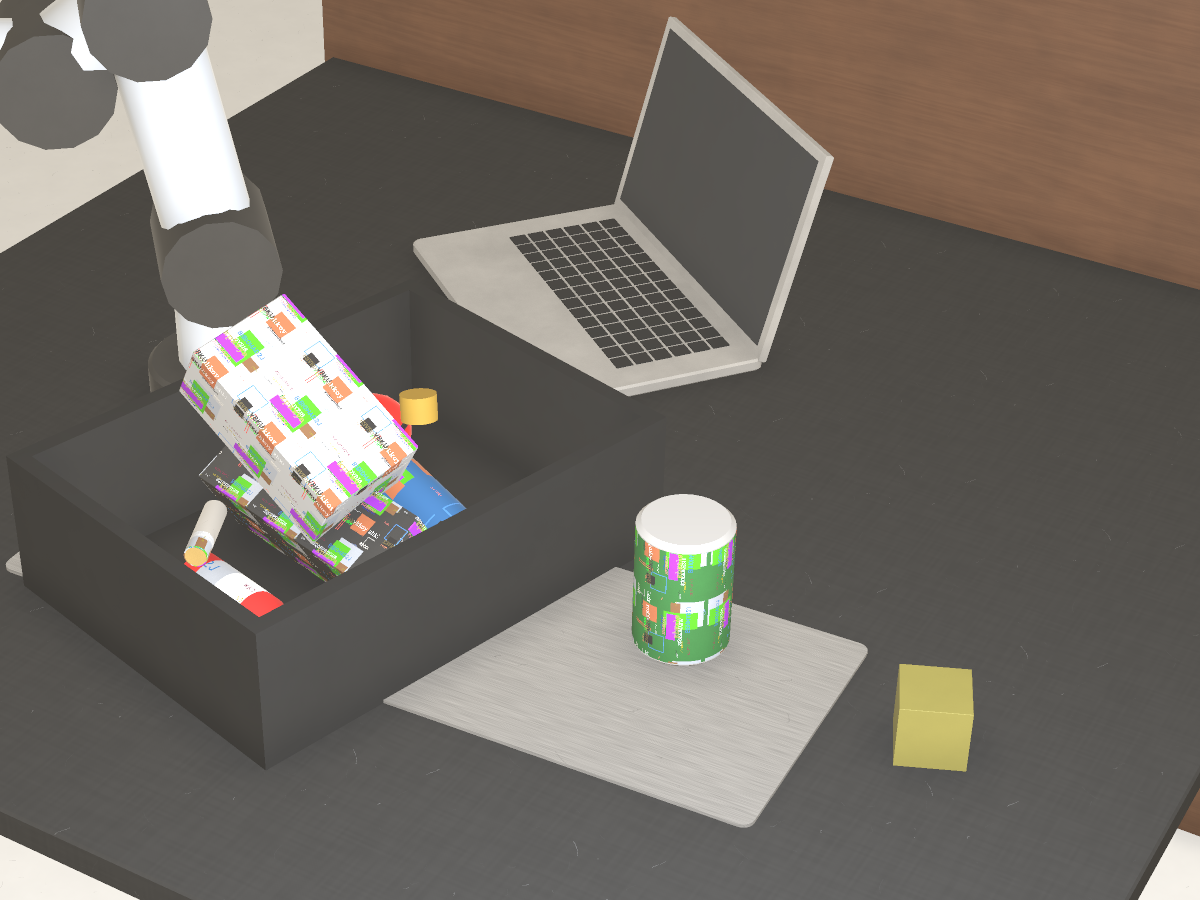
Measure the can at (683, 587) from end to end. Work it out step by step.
True size ≈ 12.7 cm
Edge pixels: (680, 665), (687, 494)
Size in the image = sqrt((687 - 680)^2 + (665 - 494)^2) = 171 px
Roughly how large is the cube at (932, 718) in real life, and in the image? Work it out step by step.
True size ≈ 7.0 cm
Edge pixels: (929, 767), (937, 667)
Size in the image = sqrt((937 - 929)^2 + (767 - 667)^2) = 100 px
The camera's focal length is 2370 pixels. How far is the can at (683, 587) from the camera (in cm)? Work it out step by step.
Depth = focal length * true size / size in the image = 2370 * 12.7 / 171 = 176.0 cm
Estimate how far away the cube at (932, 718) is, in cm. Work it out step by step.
Depth = focal length * true size / size in the image = 2370 * 7.0 / 100 = 165.9 cm
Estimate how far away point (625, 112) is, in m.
2.513
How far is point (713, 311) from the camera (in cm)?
219.0
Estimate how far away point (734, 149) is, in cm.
216.6
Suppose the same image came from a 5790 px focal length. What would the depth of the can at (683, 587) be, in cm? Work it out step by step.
Depth = focal length * true size / size in the image = 5790 * 12.7 / 171 = 430.0 cm
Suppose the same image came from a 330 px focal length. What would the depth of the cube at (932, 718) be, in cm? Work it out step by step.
Depth = focal length * true size / size in the image = 330 * 7.0 / 100 = 23.1 cm
